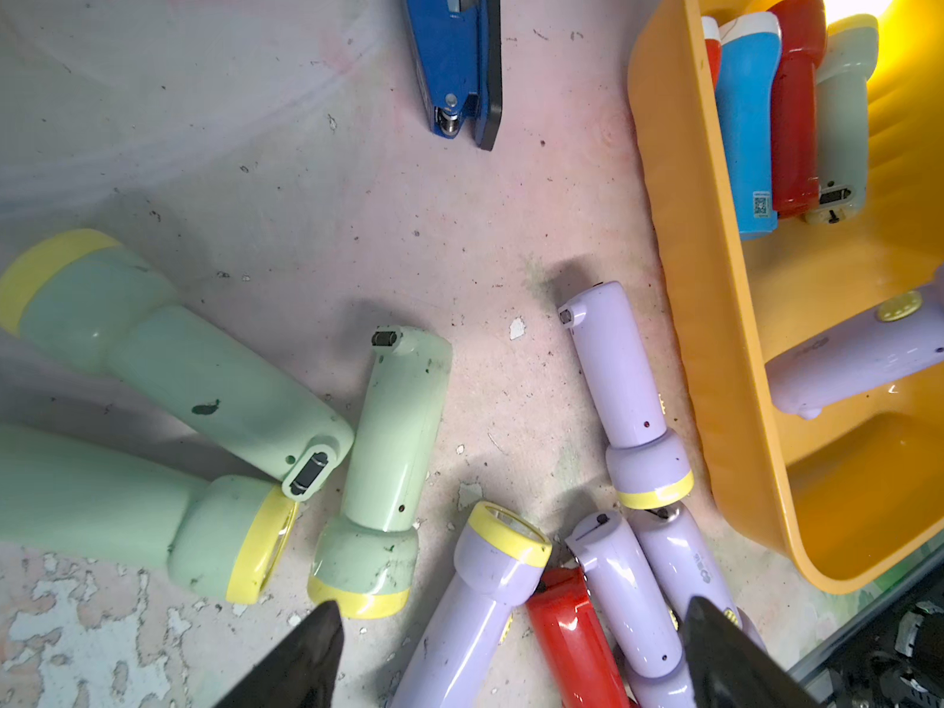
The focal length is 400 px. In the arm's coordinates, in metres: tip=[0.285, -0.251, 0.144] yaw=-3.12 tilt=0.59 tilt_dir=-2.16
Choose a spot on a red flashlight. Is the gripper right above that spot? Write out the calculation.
Red flashlight: pixel (562, 615)
Where the gripper would land: (426, 479)
Gap right in the image ≈ 0.067 m
Gap up in the image ≈ -0.066 m
Image right, in the arm's axes = (cos(yaw), sin(yaw)) = (cos(-3.12), sin(-3.12)) = (-1.000, -0.022)
Image up, in the arm's axes = (-sin(yaw), cos(yaw)) = (0.022, -1.000)
Move = gap right × image right + gap up × image up = 0.067 × (-1.000, -0.022) + (-0.066) × (0.022, -1.000) = (-0.068, 0.065) m
New position = tip + move = (0.285, -0.251) + (-0.068, 0.065) = (0.217, -0.186) m
Length of the move = √((-0.068)² + 0.065²) = 0.094 m
Lined up (within 0.02 m)? 0.094 ≥ 0.02, so no
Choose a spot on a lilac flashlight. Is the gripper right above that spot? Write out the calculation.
Lilac flashlight: pixel (649, 465)
Where the gripper would land: (426, 479)
Gap right in the image ≈ 0.114 m
Gap up in the image ≈ 0.006 m
Image right, in the arm's axes = (cos(yaw), sin(yaw)) = (cos(-3.12), sin(-3.12)) = (-1.000, -0.022)
Image up, in the arm's axes = (-sin(yaw), cos(yaw)) = (0.022, -1.000)
Move = gap right × image right + gap up × image up = 0.114 × (-1.000, -0.022) + 0.006 × (0.022, -1.000) = (-0.114, -0.009) m
New position = tip + move = (0.285, -0.251) + (-0.114, -0.009) = (0.171, -0.260) m
Length of the move = √((-0.114)² + (-0.009)²) = 0.114 m
Lined up (within 0.02 m)? 0.114 ≥ 0.02, so no
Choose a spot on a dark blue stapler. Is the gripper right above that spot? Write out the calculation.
Dark blue stapler: pixel (456, 28)
Where the gripper would land: (426, 479)
Gap right in the image ≈ 0.011 m
Gap up in the image ≈ 0.209 m
Image right, in the arm's axes = (cos(yaw), sin(yaw)) = (cos(-3.12), sin(-3.12)) = (-1.000, -0.022)
Image up, in the arm's axes = (-sin(yaw), cos(yaw)) = (0.022, -1.000)
Move = gap right × image right + gap up × image up = 0.011 × (-1.000, -0.022) + 0.209 × (0.022, -1.000) = (-0.006, -0.209) m
New position = tip + move = (0.285, -0.251) + (-0.006, -0.209) = (0.279, -0.460) m
Length of the move = √((-0.006)² + (-0.209)²) = 0.209 m
Lined up (within 0.02 m)? 0.209 ≥ 0.02, so no
